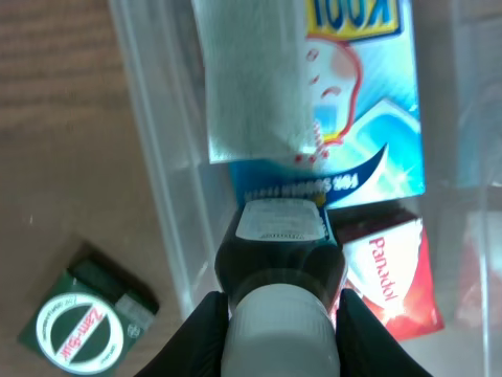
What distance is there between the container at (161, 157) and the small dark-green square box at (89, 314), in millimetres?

roughly 107 millimeters

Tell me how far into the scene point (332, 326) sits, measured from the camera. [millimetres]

roughly 73 millimeters

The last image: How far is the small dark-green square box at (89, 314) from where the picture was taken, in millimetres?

roughly 217 millimeters

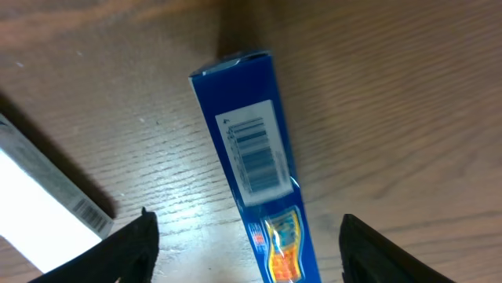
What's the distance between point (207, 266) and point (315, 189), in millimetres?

roughly 120 millimeters

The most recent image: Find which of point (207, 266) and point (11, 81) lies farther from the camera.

point (207, 266)

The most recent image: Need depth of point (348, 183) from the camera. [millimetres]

roughly 215 millimeters

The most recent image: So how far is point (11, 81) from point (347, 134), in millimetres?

roughly 237 millimeters

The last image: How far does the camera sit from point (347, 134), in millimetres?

roughly 200 millimeters

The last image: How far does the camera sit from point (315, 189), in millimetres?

roughly 214 millimeters

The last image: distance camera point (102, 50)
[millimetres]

roughly 162 millimeters

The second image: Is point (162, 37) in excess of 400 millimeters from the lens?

no

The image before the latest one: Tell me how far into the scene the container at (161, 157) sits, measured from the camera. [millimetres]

roughly 219 millimeters

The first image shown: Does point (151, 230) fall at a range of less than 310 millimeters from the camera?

yes

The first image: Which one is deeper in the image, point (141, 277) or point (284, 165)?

point (141, 277)

